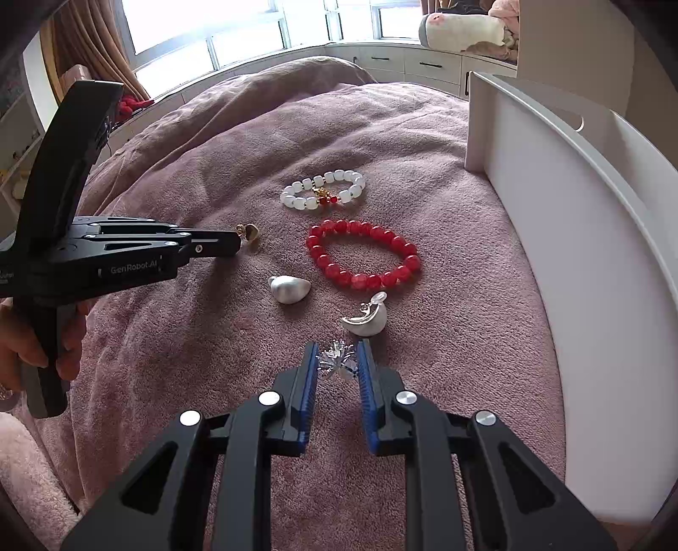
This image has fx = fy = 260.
Tell me the distance between the camera and pixel (498, 371). [cm] Digits only. 11.0
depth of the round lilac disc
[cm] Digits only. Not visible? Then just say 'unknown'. unknown
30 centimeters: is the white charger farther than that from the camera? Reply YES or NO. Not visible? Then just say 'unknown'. unknown
Please estimate how far pixel (462, 363) lies from the spiky silver earring near (337, 361). [cm] Digits only. Not visible? Then just say 'unknown'. 6.4
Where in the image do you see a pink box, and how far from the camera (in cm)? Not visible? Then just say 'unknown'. unknown
Out of pixel (329, 360) and pixel (170, 325), which is closer in? pixel (329, 360)
